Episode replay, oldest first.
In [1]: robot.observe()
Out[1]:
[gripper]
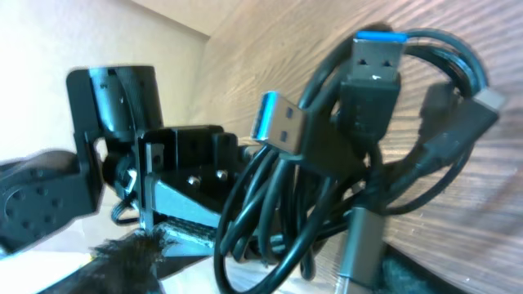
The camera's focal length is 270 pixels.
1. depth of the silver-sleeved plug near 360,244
8 cm
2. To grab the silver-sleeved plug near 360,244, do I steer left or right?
right
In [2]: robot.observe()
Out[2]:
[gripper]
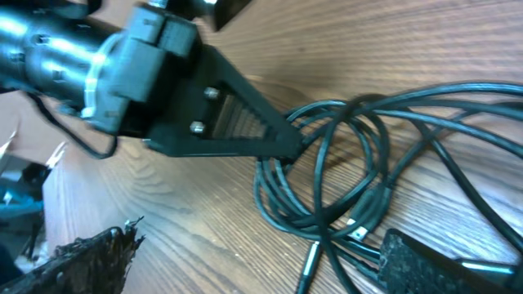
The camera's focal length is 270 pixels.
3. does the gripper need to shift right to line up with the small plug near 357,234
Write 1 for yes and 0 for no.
1
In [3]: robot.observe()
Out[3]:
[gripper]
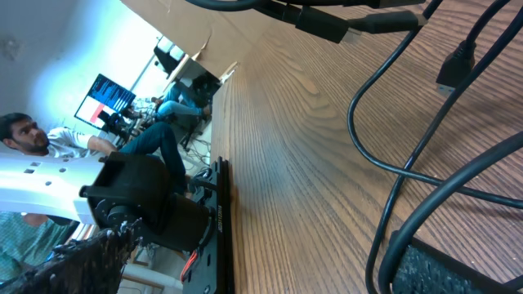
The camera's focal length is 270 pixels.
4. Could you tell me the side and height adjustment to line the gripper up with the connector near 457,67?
13 cm to the right / 5 cm up
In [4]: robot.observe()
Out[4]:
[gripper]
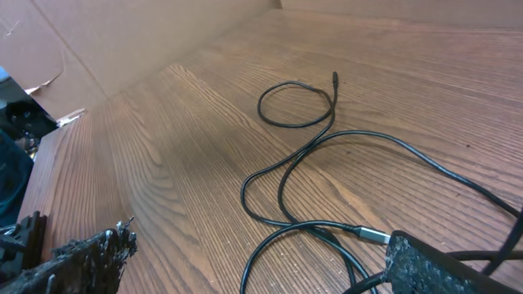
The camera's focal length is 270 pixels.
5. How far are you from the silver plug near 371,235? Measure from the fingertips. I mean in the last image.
18 cm
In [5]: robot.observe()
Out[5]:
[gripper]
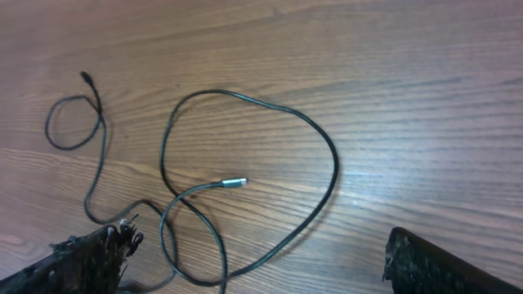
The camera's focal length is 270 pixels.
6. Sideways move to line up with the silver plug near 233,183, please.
3 cm to the left
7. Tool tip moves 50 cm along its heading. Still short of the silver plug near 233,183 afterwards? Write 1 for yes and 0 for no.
0
